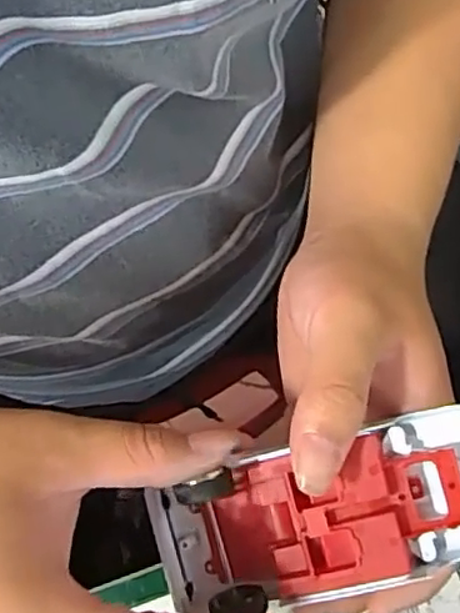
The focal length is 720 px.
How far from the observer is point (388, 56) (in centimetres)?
31.2

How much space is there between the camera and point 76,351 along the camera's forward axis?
34.5 cm

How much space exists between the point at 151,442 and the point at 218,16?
5.42 inches

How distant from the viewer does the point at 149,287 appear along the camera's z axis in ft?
1.10

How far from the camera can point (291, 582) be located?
0.777ft

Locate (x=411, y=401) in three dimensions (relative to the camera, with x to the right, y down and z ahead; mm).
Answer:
(64, 34, 248)

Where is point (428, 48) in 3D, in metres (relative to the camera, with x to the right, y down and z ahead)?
(0.083, -0.107, 0.307)

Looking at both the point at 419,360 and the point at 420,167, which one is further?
the point at 420,167

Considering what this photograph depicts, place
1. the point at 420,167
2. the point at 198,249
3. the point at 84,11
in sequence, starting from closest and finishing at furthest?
the point at 84,11 < the point at 420,167 < the point at 198,249

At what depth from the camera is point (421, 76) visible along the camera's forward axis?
1.001 ft

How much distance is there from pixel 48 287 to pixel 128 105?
0.08 metres

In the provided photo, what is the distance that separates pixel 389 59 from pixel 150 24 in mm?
124

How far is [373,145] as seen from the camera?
0.30 metres

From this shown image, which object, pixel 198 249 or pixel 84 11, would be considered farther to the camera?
pixel 198 249

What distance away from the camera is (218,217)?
0.33 m

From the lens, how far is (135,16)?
226 mm

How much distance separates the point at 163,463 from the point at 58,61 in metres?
0.14

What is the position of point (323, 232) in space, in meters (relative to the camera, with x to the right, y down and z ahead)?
(0.037, -0.028, 0.286)

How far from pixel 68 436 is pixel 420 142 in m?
0.18

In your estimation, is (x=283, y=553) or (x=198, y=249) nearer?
(x=283, y=553)

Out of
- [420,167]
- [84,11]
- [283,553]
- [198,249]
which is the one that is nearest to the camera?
[84,11]

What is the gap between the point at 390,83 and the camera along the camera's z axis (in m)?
0.31

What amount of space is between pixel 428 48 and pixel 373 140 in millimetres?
45
